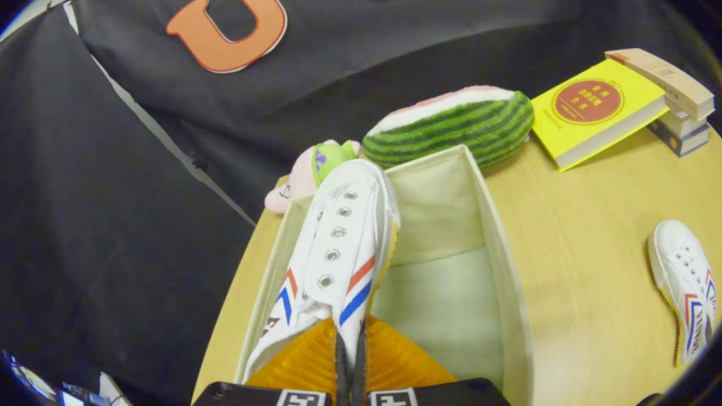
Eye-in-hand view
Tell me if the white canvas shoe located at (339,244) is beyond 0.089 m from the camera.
yes

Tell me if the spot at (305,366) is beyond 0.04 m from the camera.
yes

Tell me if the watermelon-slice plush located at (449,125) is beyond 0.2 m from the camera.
yes

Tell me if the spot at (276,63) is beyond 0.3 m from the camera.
yes

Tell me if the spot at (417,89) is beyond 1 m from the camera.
no

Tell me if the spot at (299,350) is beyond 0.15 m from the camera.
no

